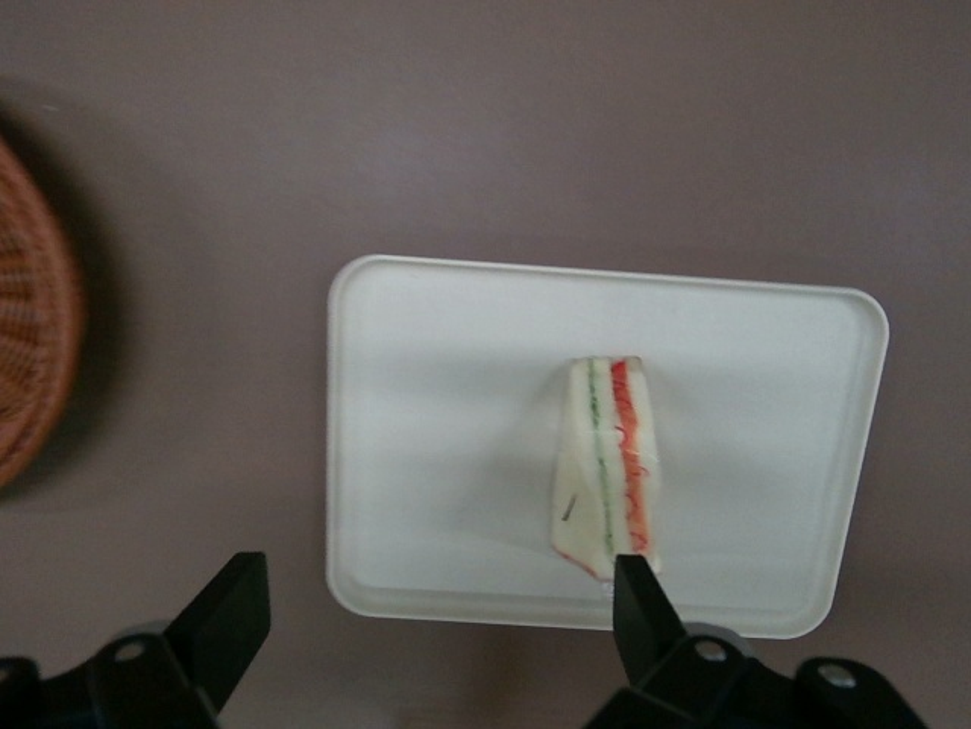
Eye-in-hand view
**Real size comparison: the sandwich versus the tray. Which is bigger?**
The tray

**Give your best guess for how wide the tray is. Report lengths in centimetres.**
Roughly 27 cm

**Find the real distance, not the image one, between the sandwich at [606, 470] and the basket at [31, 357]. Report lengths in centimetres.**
Roughly 38 cm

